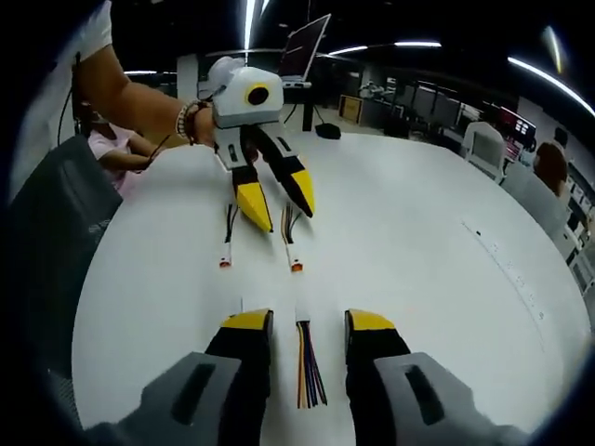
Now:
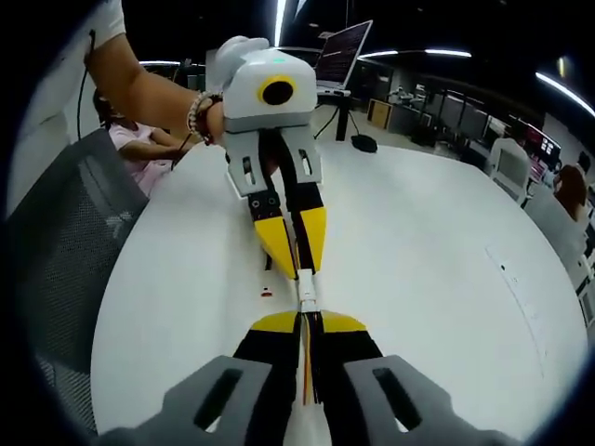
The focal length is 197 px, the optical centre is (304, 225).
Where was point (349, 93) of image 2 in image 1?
[309, 84]
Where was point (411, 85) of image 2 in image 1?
[382, 78]
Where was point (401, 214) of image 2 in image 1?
[362, 188]
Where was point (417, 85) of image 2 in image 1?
[388, 79]
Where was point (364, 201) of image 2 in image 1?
[324, 179]
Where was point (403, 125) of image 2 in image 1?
[375, 119]
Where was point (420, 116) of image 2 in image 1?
[392, 108]
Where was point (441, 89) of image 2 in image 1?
[412, 81]
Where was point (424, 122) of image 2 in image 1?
[396, 113]
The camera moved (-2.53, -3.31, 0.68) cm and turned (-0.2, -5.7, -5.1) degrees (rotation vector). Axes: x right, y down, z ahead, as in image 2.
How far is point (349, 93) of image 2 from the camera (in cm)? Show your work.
Same point in image 1: (309, 84)
Lens distortion: too large to triangulate
Depth: about 41.8 cm
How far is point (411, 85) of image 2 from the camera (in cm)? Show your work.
Same point in image 1: (382, 78)
Lens distortion: too large to triangulate
Depth: about 339.9 cm
